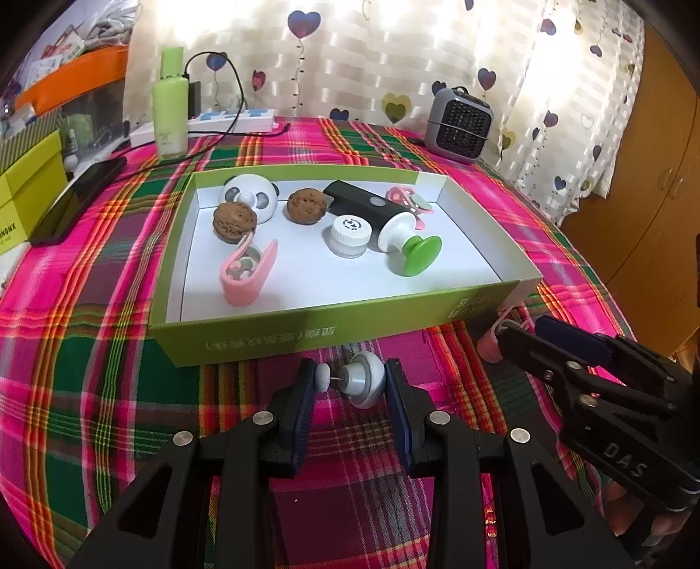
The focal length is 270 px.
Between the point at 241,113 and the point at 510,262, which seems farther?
the point at 241,113

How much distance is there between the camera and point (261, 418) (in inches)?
3.02

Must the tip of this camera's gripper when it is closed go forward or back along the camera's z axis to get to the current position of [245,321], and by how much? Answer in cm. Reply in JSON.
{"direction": "back", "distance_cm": 3.2}

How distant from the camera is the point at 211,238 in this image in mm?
172

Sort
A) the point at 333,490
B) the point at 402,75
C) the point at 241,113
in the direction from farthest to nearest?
the point at 402,75 → the point at 241,113 → the point at 333,490

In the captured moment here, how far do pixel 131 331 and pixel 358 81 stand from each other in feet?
1.91

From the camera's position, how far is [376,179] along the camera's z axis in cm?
22.8

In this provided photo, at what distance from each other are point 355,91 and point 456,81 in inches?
9.95

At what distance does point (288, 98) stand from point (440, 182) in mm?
401

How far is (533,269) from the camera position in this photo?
17.0 centimetres

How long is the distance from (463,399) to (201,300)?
0.16 m

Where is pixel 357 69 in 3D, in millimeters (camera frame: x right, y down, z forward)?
(16, -467, 406)

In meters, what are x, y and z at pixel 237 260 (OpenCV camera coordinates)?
(-0.064, -0.021, 0.144)

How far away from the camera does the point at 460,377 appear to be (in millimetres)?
141

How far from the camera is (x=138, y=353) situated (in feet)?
0.36

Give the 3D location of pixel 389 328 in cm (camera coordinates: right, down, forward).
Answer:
(2.1, 1.6, 14.0)

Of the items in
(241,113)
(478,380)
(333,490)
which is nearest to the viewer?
(333,490)

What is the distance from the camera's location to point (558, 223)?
0.77 m

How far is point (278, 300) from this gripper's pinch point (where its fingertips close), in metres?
0.06

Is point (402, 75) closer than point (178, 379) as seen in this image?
No

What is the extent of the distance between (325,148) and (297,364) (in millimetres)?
309

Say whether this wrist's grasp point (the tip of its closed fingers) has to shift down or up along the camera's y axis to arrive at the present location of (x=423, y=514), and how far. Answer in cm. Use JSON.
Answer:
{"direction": "down", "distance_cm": 6.4}

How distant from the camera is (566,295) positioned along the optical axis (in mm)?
220

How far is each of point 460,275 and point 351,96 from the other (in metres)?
0.49

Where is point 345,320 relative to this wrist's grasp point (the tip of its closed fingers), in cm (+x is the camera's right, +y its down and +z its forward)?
(-0.1, -2.5, -1.0)

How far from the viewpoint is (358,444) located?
0.11m

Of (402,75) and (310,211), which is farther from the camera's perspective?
(402,75)
